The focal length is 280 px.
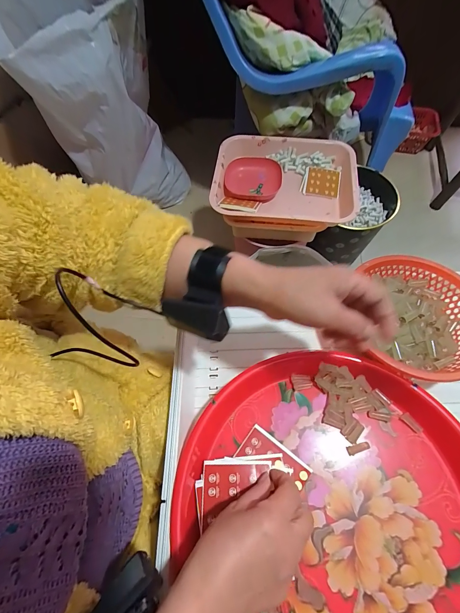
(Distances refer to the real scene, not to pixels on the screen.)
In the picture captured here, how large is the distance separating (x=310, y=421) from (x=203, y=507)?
0.158 m

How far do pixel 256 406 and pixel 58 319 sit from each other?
300mm

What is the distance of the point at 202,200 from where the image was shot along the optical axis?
3.815 ft

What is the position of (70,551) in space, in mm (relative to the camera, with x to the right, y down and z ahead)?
(-112, 171, 195)

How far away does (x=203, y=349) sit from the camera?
41.3 centimetres

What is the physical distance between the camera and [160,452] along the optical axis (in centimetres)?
34.5

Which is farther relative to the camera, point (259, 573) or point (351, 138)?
point (351, 138)

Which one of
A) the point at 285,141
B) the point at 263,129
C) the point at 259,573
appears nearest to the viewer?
the point at 259,573

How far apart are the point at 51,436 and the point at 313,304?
220 millimetres

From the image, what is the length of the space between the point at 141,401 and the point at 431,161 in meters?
1.501

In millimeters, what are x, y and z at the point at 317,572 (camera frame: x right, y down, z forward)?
(89, 271, 284)

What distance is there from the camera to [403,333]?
35.3 centimetres

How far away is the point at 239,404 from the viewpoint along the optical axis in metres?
0.362

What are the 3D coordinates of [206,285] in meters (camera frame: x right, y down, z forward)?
(-0.023, -0.021, 0.273)

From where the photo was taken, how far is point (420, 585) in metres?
0.277

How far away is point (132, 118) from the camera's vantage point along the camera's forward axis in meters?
0.766

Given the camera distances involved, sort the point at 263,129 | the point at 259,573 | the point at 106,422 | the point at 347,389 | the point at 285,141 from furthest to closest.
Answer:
the point at 263,129 > the point at 285,141 > the point at 347,389 > the point at 106,422 > the point at 259,573

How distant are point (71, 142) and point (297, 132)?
2.115 ft

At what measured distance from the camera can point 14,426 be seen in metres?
0.161

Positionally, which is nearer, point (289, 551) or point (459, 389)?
point (289, 551)

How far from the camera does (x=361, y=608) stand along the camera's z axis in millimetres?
270

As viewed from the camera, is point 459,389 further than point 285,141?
No

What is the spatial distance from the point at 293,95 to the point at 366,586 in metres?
0.891
